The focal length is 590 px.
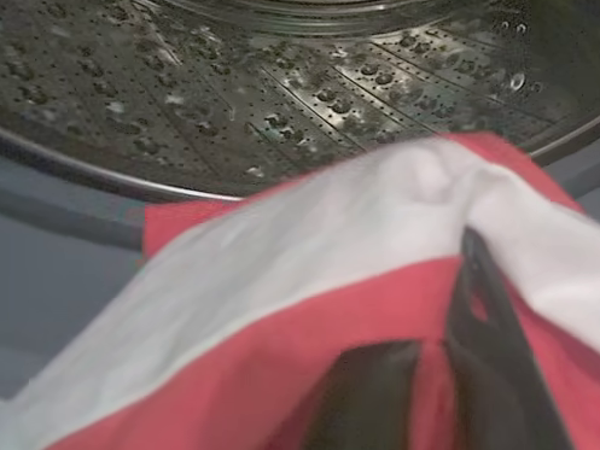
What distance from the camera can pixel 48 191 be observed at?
0.770ft

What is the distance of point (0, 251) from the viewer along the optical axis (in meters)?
0.211

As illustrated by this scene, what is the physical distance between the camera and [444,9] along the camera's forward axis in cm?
46.9

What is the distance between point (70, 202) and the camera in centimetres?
23.6

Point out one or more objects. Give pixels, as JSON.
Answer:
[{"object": "red-and-white garment", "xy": [357, 264]}]

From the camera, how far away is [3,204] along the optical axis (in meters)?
0.222

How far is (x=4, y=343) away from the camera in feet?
0.669
